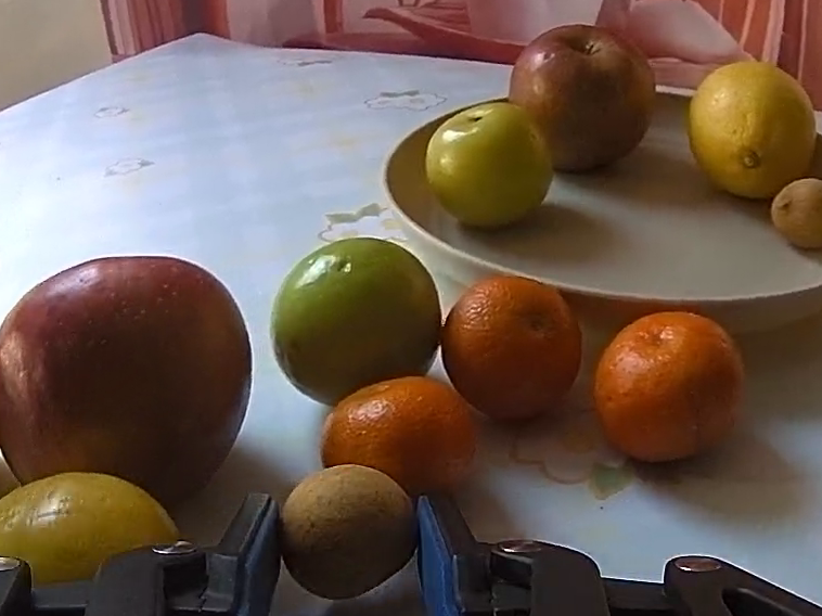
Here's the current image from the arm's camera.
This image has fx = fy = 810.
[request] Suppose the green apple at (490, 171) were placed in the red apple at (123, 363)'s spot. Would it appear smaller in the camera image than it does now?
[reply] no
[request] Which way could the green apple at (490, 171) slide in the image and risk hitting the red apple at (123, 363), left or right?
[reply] left
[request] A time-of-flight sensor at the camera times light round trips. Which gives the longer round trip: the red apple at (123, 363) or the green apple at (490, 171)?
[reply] the green apple
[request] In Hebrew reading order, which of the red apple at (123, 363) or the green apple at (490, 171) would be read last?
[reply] the red apple
